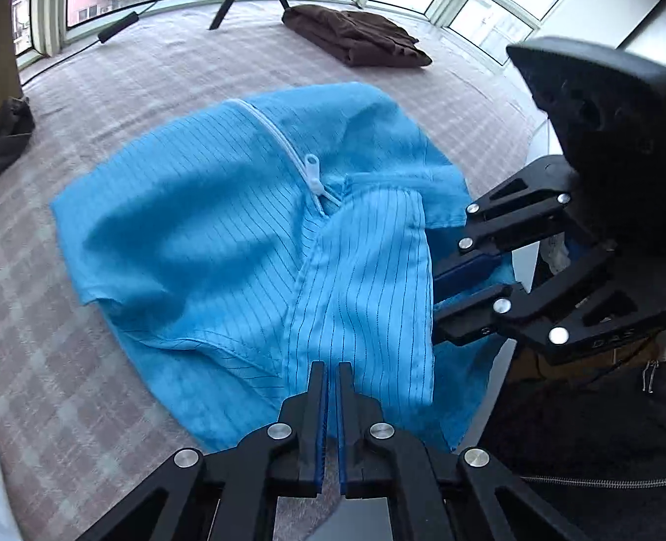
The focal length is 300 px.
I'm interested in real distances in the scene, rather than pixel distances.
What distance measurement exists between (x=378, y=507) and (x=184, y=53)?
1.623 ft

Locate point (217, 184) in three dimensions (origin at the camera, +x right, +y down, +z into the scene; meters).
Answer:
(-0.067, -0.051, 0.163)

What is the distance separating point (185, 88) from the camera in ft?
0.816

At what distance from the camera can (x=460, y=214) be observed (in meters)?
0.172

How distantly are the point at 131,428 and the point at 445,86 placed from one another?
69.1cm

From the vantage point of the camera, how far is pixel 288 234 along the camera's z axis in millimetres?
174

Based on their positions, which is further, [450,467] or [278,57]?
[278,57]

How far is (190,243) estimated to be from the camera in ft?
0.492

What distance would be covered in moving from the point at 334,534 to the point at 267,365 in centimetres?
10.9

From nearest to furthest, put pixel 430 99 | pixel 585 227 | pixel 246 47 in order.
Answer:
pixel 585 227, pixel 246 47, pixel 430 99

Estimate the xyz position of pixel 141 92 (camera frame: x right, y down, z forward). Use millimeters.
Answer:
(-196, -188, 228)

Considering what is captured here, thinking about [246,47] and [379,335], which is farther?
[246,47]

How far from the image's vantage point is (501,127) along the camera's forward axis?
533 mm

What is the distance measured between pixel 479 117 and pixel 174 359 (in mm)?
623

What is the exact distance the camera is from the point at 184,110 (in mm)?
233

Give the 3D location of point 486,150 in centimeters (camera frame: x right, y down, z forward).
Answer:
(24.5, -19.8, 42.0)

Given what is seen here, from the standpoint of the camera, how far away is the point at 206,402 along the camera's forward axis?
4.94 inches

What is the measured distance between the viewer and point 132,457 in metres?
0.108

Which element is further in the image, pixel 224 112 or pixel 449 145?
pixel 449 145

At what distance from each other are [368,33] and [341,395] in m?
0.534

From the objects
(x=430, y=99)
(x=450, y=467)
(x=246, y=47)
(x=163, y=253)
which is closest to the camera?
(x=450, y=467)

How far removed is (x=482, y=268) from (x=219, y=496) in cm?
13.8

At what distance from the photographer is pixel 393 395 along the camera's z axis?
113 millimetres
